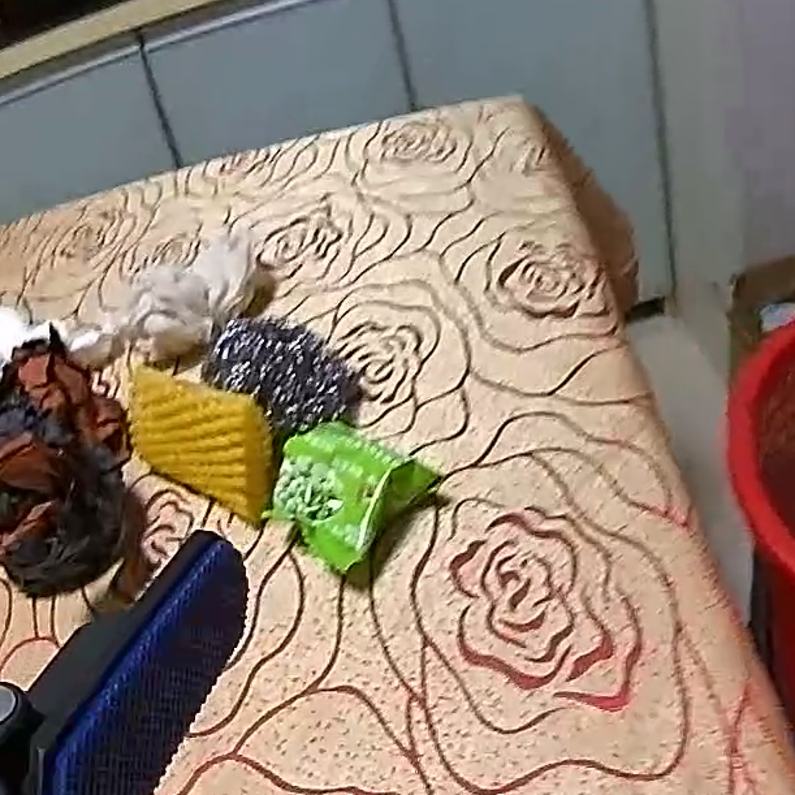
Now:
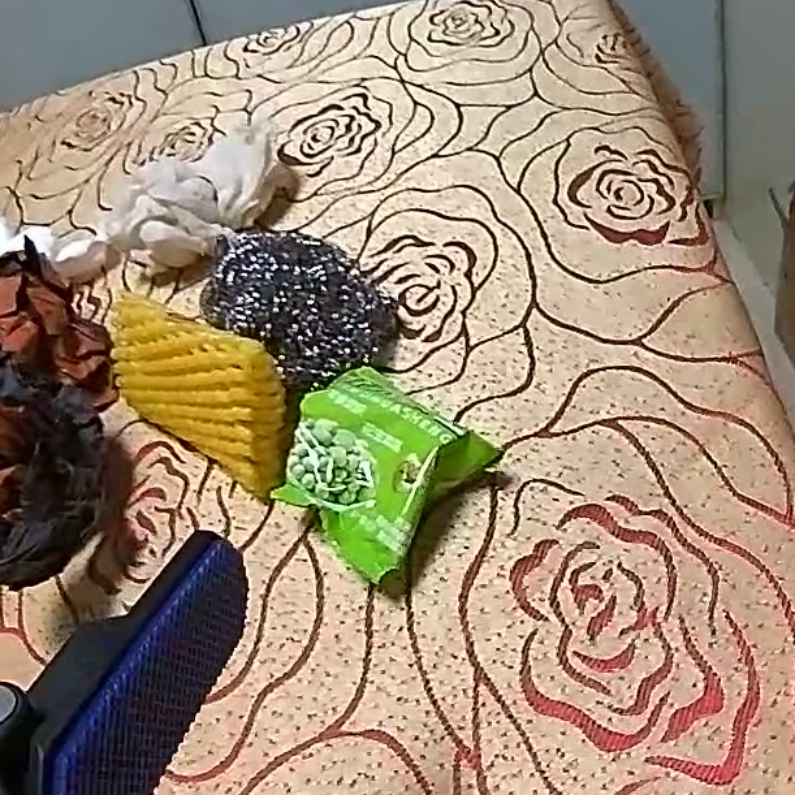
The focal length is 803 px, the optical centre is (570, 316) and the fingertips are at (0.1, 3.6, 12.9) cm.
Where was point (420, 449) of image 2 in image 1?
[377, 472]
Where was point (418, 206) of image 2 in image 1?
[375, 299]
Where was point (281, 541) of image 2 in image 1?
[270, 555]
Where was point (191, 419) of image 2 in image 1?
[196, 464]
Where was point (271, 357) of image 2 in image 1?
[260, 410]
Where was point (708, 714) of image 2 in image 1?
[603, 659]
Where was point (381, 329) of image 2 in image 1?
[347, 394]
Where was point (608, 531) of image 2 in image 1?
[525, 532]
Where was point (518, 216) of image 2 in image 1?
[456, 303]
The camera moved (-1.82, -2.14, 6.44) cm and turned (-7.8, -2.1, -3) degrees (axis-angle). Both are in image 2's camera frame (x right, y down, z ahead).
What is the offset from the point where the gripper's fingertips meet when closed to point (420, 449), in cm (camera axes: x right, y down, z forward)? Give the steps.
In image 1: (377, 472)
Lens distortion: small
With the camera's turn undone = (377, 472) rotated by (7.8, 2.1, 3) degrees = (406, 351)
Parallax in y = 351 − 449 = -98 px
Pixels from centre = 351 − 316 = 35 px
Depth = (focal length × move down − pixels from centre × move ahead) ÷ parallax = (803 × (-2.14) − 35 × 6.44) ÷ (-98) = (-1718.42 − 225.4) ÷ (-98) = -1943.82 ÷ (-98) = 19.8 cm
Right of the camera ≈ -3.8 cm
Down from the camera ≈ 3.4 cm
Offset = (right, down, depth) − fingertips = (-3.8, 3.4, 19.8) − (0.1, 3.6, 12.9) = (-3.9, -0.2, 6.9) cm
Would the fingertips close on that exact spot? no
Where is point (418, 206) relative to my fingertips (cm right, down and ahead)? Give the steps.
In image 1: (375, 299)
Lens distortion: small
With the camera's turn undone = (375, 299) rotated by (7.8, 2.1, 3) degrees = (408, 180)
Parallax in y = 180 − 206 = -26 px
Pixels from centre = 180 − 316 = -136 px
Depth = (focal length × move down − pixels from centre × move ahead) ÷ parallax = (803 × (-2.14) − (-136) × 6.44) ÷ (-26) = (-1718.42 − (-875.84)) ÷ (-26) = -842.58 ÷ (-26) = 32.4 cm
Right of the camera ≈ -6.3 cm
Down from the camera ≈ -4.5 cm
Offset = (right, down, depth) − fingertips = (-6.3, -4.5, 32.4) − (0.1, 3.6, 12.9) = (-6.4, -8.1, 19.5) cm
Would the fingertips close on that exact spot? no
